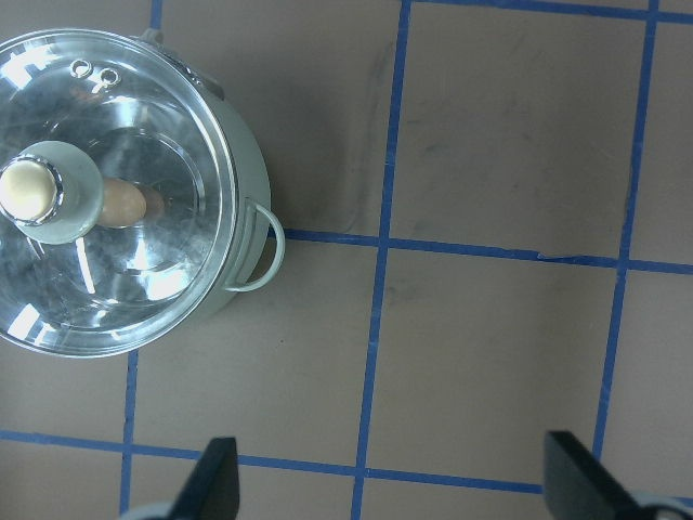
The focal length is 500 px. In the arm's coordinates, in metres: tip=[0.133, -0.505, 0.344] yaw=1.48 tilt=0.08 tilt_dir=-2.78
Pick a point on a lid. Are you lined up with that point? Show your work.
Lid: pixel (119, 186)
Where the gripper would land: (374, 310)
Gap right in the picture ≈ -0.209 m
Gap up in the picture ≈ 0.116 m
Picture right, in the arm's axes = (cos(yaw), sin(yaw)) = (cos(1.48), sin(1.48)) = (0.091, 0.996)
Picture up, in the arm's axes = (-sin(yaw), cos(yaw)) = (-0.996, 0.091)
Move = gap right × picture right + gap up × picture up = -0.209 × (0.091, 0.996) + 0.116 × (-0.996, 0.091) = (-0.135, -0.198) m
Target = tip + move = (0.133, -0.505) + (-0.135, -0.198) = (-0.002, -0.703) m
Distance to move = √((-0.135)² + (-0.198)²) = 0.240 m
Lined up (within 0.02 m)? 0.240 ≥ 0.02, so no
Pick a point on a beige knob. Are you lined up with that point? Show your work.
Beige knob: pixel (27, 183)
Where the gripper would land: (374, 310)
Gap right in the picture ≈ -0.212 m
Gap up in the picture ≈ 0.105 m
Picture right, in the arm's axes = (cos(yaw), sin(yaw)) = (cos(1.48), sin(1.48)) = (0.091, 0.996)
Picture up, in the arm's axes = (-sin(yaw), cos(yaw)) = (-0.996, 0.091)
Move = gap right × picture right + gap up × picture up = -0.212 × (0.091, 0.996) + 0.105 × (-0.996, 0.091) = (-0.124, -0.202) m
Target = tip + move = (0.133, -0.505) + (-0.124, -0.202) = (0.009, -0.707) m
Distance to move = √((-0.124)² + (-0.202)²) = 0.237 m
Lined up (within 0.02 m)? 0.237 ≥ 0.02, so no
